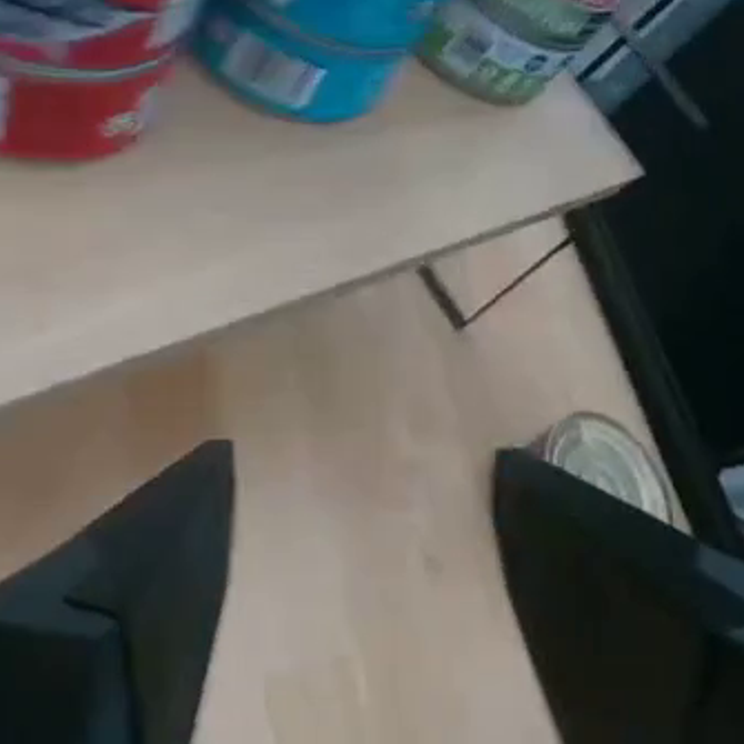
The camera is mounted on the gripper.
Lateral offset, tool tip to the blue-labelled tin near x=316, y=81? (in millimetres) left: 7 mm
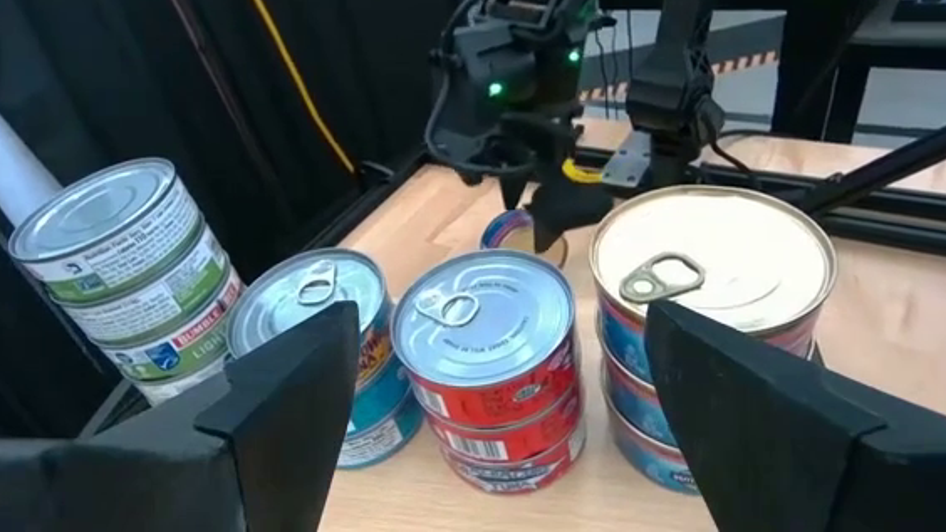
Lateral offset, tool tip to the silver pull-tab tin near x=648, y=286? (in millimetres) right: 67 mm
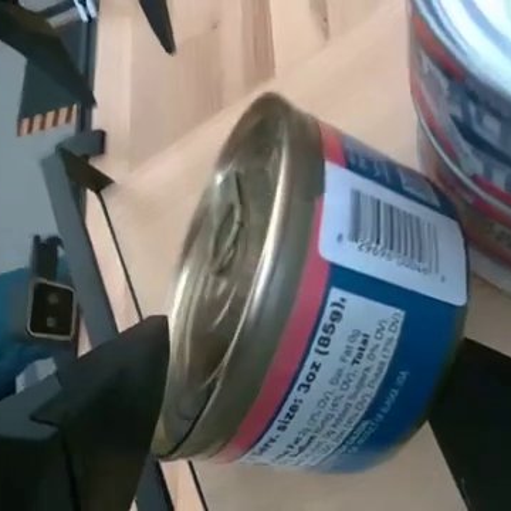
Lateral offset, tool tip to the blue-and-red labelled round tin near x=351, y=283? (in millimetres) right: 4 mm
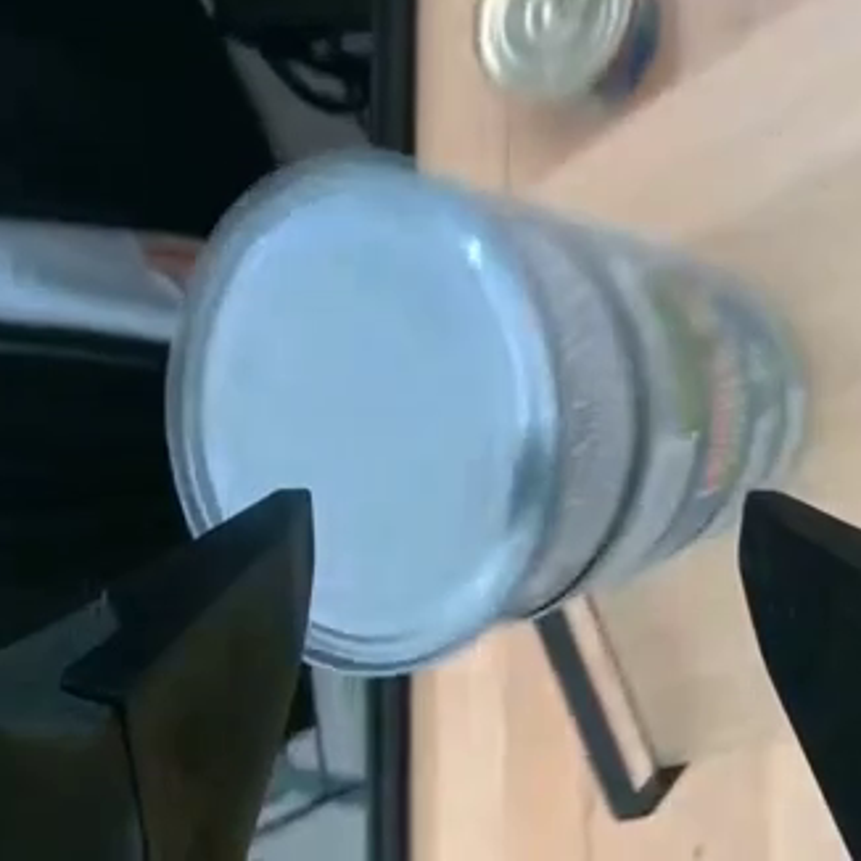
Lateral offset, tool tip to the tuna can near x=571, y=25? (in millimetres) right: 48 mm
